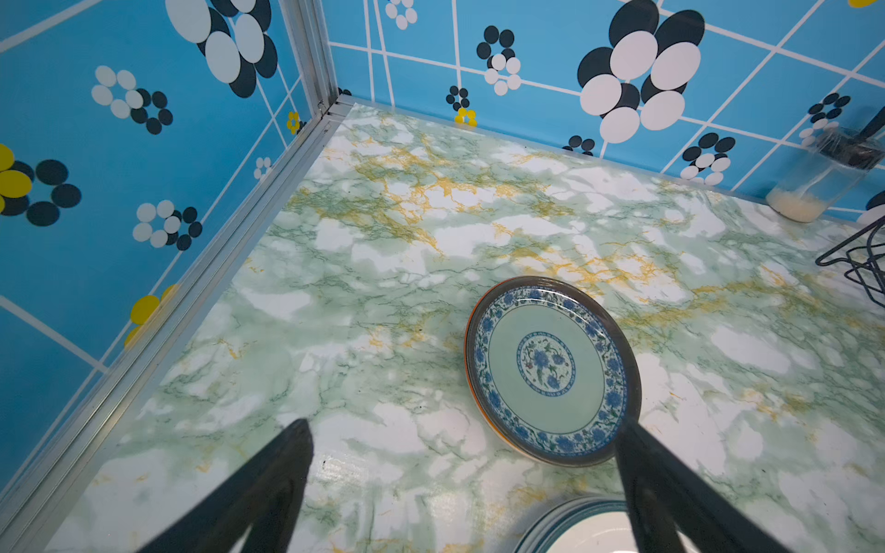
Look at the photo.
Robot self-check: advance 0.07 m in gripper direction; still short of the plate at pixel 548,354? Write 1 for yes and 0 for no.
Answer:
1
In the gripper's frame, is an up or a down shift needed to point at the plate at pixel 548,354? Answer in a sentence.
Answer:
To aim directly at the plate at pixel 548,354, the end effector must shift, in its own frame, down.
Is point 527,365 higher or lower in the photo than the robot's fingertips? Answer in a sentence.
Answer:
In the photo, point 527,365 appears higher than the robot's fingertips.
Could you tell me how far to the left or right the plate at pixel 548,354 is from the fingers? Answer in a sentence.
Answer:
The side offset from the fingertips to the plate at pixel 548,354 works out to 8.3 cm right.
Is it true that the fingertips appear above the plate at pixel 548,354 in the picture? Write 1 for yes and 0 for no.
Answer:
0.
